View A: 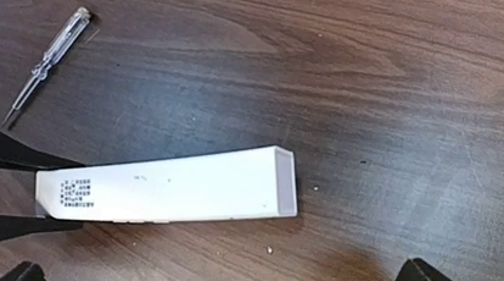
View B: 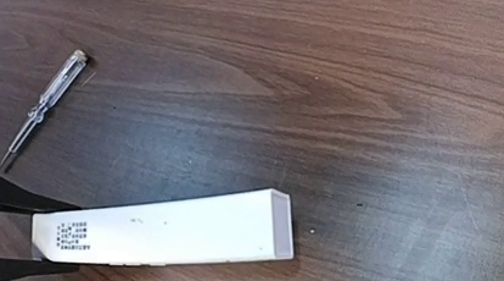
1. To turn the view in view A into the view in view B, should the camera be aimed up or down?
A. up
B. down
A. up
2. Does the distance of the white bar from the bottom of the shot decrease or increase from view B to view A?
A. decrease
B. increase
B. increase
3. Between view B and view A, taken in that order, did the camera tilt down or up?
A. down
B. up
A. down
